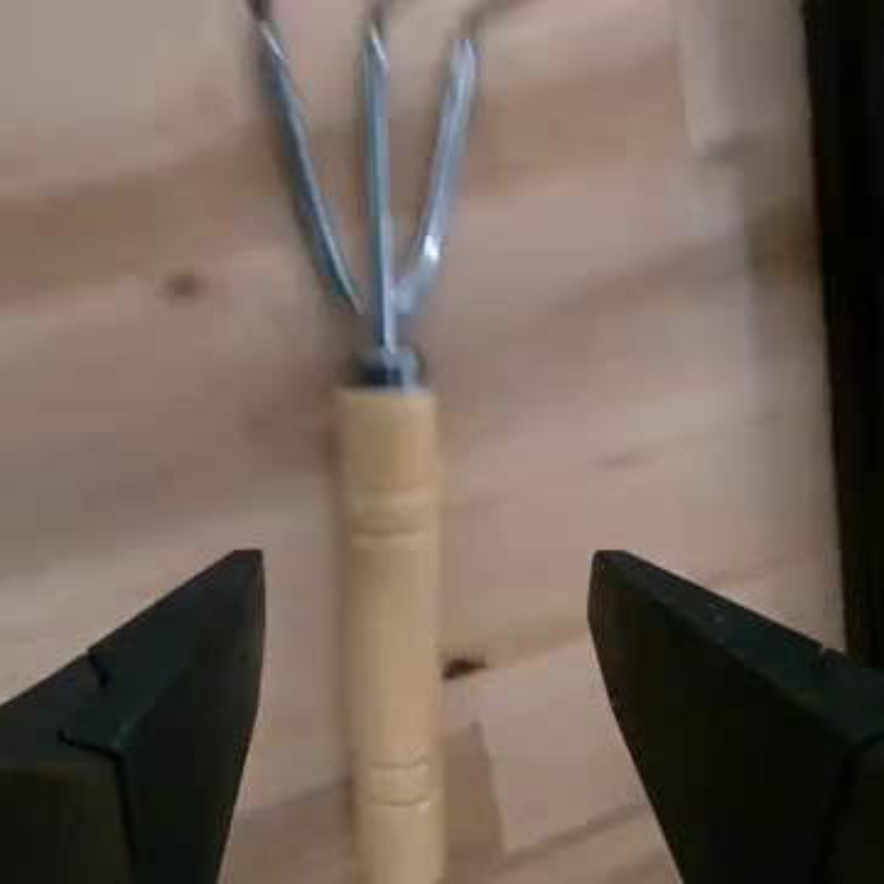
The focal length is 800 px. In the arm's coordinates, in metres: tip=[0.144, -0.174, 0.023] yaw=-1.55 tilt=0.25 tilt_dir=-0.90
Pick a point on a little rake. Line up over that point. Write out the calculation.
Little rake: at (381, 369)
Going straight down, the gripper lands at: (385, 504)
Gap right in the picture ~ -0.001 m
Gap up in the picture ~ 0.024 m
Picture right, in the arm's axes = (cos(yaw), sin(yaw)) = (cos(-1.55), sin(-1.55)) = (0.021, -1.000)
Picture up, in the arm's axes = (-sin(yaw), cos(yaw)) = (1.000, 0.021)
Move = gap right * picture right + gap up * picture up = -0.001 * (0.021, -1.000) + 0.024 * (1.000, 0.021) = (0.024, 0.002) m
Target = tip + move = (0.144, -0.174) + (0.024, 0.002) = (0.168, -0.172) m
Distance to move = sqrt(0.024**2 + 0.002**2) = 0.024 m
Lined up before moving (within 0.02 m)? 0.024 >= 0.02, so no
